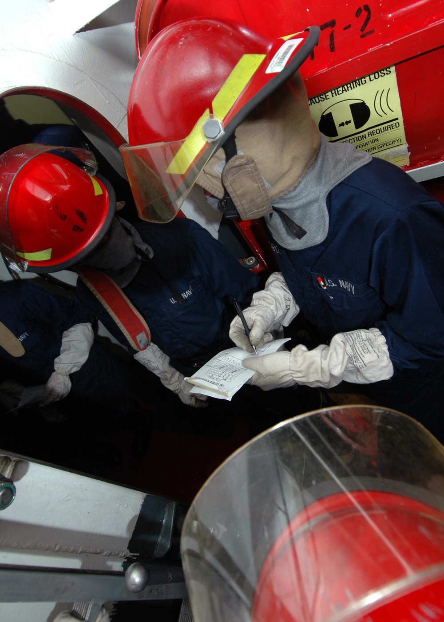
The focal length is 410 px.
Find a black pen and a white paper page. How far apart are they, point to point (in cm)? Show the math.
Black pen: at (243, 322), depth ≈ 82.7 cm
White paper page: at (227, 371), depth ≈ 78.6 cm
Difference in the image plane ≈ 9.8 cm
Depth difference = 82.7 - 78.6 = 4.1 cm
Total distance = sqrt(difference in the image plane^2 + depth difference^2) = sqrt(9.8^2 + 4.1^2) = 10.6 cm
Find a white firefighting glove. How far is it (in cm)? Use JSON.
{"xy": [326, 363], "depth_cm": 75.5}
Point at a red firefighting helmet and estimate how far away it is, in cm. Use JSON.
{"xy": [197, 101], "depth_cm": 62.8}
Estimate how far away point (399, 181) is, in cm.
65.4
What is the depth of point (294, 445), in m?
0.419
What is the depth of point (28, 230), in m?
0.822
